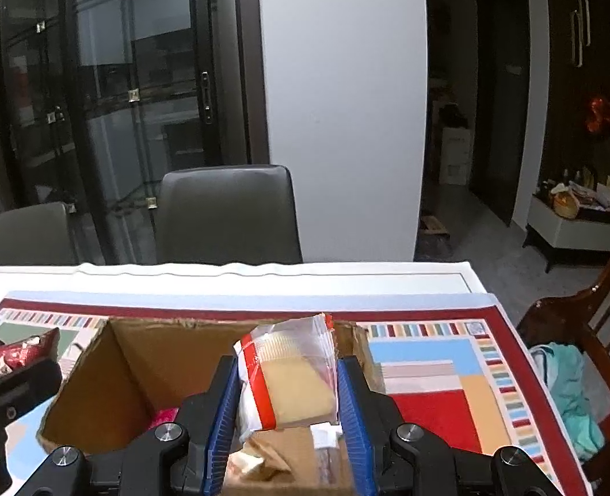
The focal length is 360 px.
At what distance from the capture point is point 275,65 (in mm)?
1145

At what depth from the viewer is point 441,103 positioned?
10.633ft

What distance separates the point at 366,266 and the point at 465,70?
10.725 feet

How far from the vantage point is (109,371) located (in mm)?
275

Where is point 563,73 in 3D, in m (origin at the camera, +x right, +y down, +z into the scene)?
(1.675, -1.151, 1.630)

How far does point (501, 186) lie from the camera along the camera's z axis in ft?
8.689

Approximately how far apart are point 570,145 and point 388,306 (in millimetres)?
2266

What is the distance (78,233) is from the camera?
1677 mm

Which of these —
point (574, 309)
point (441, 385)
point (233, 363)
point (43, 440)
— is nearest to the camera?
point (233, 363)

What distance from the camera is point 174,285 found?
0.608 metres

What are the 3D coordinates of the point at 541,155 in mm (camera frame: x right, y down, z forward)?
(1589, -644, 1942)

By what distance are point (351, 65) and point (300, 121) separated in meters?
0.280

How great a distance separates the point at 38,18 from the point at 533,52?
2.964m

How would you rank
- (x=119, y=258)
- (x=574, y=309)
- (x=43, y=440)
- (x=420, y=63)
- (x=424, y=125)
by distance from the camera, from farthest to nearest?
(x=119, y=258) > (x=424, y=125) > (x=420, y=63) > (x=574, y=309) > (x=43, y=440)

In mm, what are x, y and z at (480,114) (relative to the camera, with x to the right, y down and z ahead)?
(1643, -1267, 2875)

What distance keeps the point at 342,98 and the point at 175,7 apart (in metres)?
0.776

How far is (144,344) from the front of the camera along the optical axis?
297mm

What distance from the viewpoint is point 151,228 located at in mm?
1630

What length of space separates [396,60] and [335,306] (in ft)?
3.268

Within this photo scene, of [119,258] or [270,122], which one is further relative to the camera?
[119,258]

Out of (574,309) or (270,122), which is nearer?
(574,309)

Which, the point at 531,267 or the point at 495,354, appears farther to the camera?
the point at 531,267

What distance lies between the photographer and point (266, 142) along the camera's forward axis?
1.297 metres
